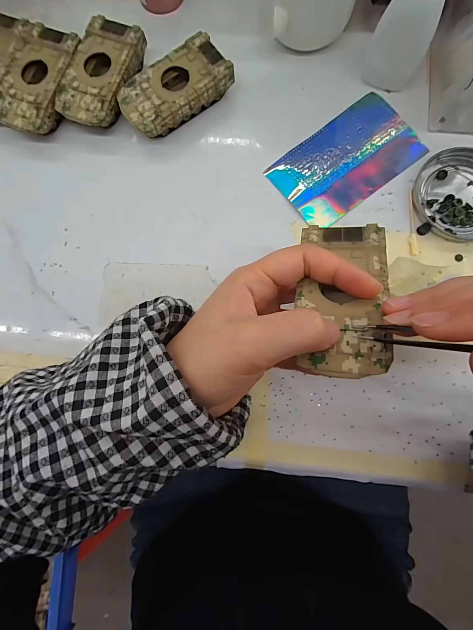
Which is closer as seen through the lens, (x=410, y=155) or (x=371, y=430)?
(x=371, y=430)

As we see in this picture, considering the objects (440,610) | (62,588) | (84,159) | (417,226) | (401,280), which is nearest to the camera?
(401,280)

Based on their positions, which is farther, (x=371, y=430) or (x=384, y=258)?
(x=371, y=430)

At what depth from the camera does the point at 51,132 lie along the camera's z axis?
0.268 meters

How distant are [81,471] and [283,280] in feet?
0.475

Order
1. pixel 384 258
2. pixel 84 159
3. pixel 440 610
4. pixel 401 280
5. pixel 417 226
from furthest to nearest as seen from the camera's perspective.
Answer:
pixel 440 610, pixel 84 159, pixel 417 226, pixel 401 280, pixel 384 258

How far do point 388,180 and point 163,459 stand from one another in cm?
27.3

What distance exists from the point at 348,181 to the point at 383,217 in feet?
0.140

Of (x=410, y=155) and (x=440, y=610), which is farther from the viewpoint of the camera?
(x=440, y=610)

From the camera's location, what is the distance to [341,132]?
0.843 feet

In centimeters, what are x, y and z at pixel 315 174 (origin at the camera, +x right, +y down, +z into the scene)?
(6.9, -12.2, 25.2)

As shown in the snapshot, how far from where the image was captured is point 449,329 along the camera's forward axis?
11.2cm

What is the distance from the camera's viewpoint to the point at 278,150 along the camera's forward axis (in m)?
0.261

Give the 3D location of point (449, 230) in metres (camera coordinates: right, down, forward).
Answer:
(0.176, -0.070, 0.242)

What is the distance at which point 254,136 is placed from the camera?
0.264 m

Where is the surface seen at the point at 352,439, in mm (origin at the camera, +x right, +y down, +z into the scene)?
(88, 95, 223)

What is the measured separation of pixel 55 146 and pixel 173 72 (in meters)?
0.127

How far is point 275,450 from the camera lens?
0.738ft

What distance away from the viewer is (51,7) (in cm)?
29.2

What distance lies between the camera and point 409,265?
0.204 m

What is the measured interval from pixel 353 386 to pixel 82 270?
0.808 ft

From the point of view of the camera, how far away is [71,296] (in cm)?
25.2

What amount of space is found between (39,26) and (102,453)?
36.2 centimetres
